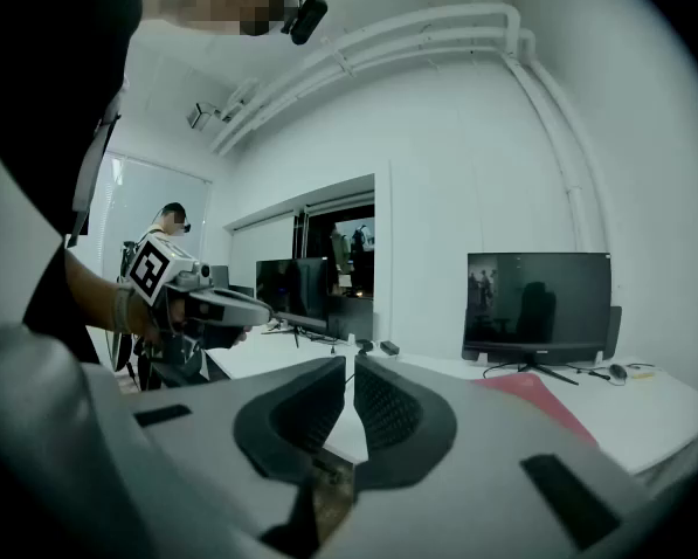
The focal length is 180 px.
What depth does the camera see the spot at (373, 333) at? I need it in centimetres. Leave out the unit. 97.4
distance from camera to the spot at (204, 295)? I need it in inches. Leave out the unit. 7.3
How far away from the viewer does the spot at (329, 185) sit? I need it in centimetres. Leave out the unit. 117.0
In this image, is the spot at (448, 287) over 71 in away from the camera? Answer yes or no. No.
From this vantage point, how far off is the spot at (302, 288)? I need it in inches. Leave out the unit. 36.3
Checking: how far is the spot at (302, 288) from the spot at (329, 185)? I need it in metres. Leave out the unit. 0.769
